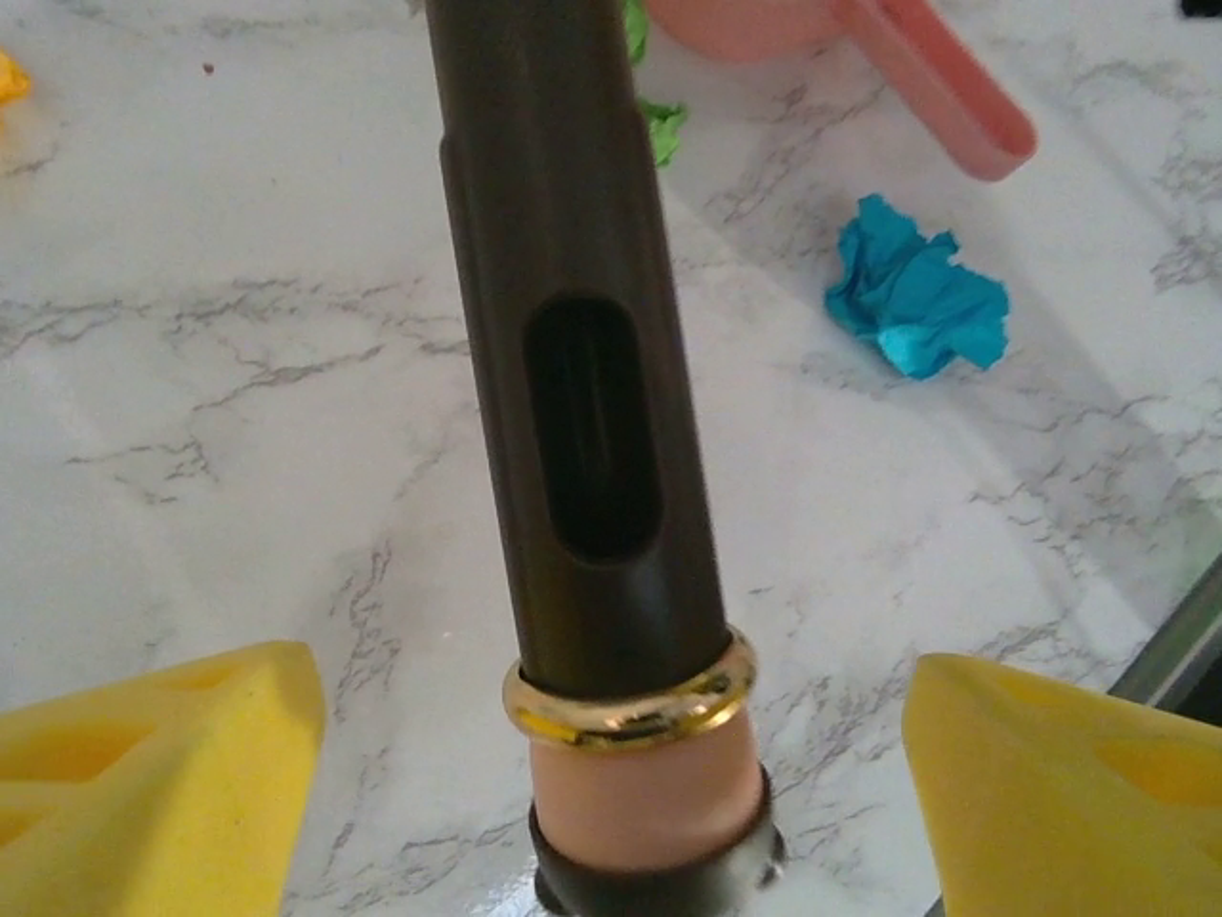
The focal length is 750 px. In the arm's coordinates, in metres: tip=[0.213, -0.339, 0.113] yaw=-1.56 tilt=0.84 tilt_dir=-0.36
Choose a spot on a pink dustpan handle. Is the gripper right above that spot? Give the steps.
Pink dustpan handle: at (944, 85)
Spot straight below the gripper: (616, 688)
Gap right in the picture ≈ 0.139 m
Gap up in the picture ≈ 0.185 m
Picture right, in the arm's axes = (cos(yaw), sin(yaw)) = (cos(-1.56), sin(-1.56)) = (0.011, -1.000)
Picture up, in the arm's axes = (-sin(yaw), cos(yaw)) = (1.000, 0.011)
Move = gap right × picture right + gap up × picture up = 0.139 × (0.011, -1.000) + 0.185 × (1.000, 0.011) = (0.187, -0.137) m
New position = tip + move = (0.213, -0.339) + (0.187, -0.137) = (0.400, -0.476) m
Distance to move = √(0.187² + (-0.137)²) = 0.232 m
Lined up (within 0.02 m)? 0.232 ≥ 0.02, so no
